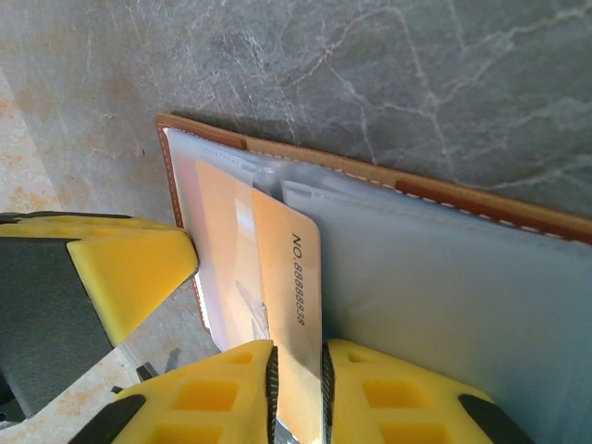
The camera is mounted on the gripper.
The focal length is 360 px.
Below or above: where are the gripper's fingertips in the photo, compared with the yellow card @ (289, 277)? below
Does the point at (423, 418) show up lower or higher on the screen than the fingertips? lower
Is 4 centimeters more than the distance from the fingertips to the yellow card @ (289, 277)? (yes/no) yes
